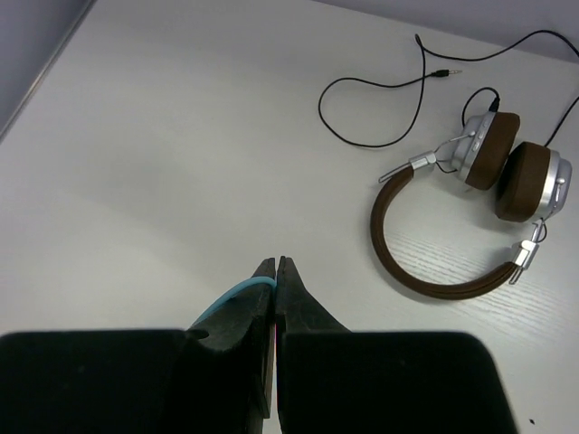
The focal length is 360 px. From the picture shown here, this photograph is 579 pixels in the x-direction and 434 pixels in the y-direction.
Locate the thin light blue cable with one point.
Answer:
(255, 281)

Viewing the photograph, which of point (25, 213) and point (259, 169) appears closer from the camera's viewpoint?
point (259, 169)

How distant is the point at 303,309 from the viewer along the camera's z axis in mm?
91

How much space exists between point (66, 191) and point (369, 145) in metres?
0.419

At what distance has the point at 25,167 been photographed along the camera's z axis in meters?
0.525

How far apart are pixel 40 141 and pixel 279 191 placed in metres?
0.386

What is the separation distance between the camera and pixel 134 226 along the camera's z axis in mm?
462

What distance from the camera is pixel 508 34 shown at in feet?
1.379

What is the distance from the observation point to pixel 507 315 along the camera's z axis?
0.353 meters

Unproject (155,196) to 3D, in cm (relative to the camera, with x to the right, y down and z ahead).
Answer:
(-17.8, -3.0, 46.7)

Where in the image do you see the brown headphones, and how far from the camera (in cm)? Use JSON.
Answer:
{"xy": [423, 287], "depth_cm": 35.1}

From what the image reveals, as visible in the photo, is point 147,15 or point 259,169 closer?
point 259,169

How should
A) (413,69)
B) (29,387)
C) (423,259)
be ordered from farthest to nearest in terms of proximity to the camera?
(413,69) → (423,259) → (29,387)

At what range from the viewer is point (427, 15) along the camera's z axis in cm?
44.4

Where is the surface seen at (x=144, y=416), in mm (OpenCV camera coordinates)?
(-12, 16, 29)

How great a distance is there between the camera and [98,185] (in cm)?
49.0

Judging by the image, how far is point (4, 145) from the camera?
0.545m

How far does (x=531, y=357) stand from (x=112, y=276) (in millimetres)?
473

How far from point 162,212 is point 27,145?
0.877ft
